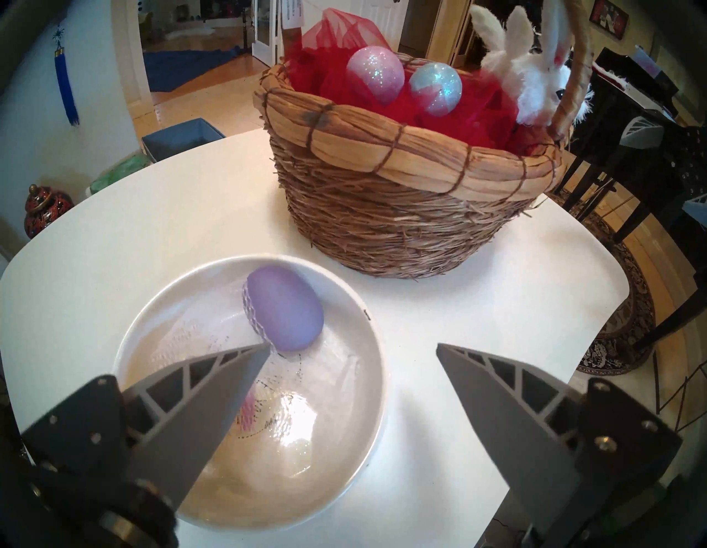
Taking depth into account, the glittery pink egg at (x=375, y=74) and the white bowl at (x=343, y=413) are 0.206 metres apart.
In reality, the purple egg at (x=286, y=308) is 0.053 metres wide.
